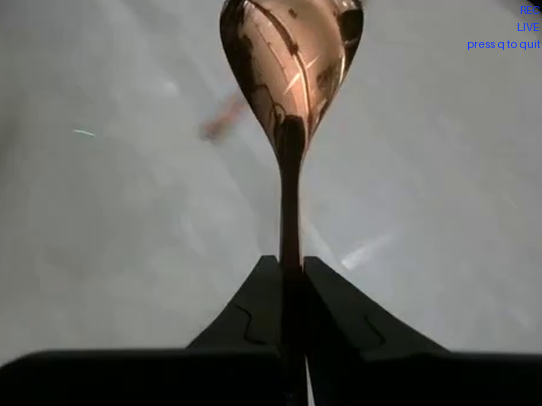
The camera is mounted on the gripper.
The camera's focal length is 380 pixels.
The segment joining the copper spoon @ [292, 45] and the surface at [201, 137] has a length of 15.0 cm.
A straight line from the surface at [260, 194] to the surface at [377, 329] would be 17.3 cm long.
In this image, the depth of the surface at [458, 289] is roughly 21.5 cm.
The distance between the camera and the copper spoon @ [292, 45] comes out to 10.6 cm.
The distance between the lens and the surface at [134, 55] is 26.9 cm.
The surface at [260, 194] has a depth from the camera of 23.4 cm.
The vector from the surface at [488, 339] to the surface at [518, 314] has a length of 2.2 cm.
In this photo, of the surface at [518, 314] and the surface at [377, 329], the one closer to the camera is the surface at [377, 329].
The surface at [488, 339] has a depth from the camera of 20.6 cm.
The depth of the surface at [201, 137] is 24.7 cm.
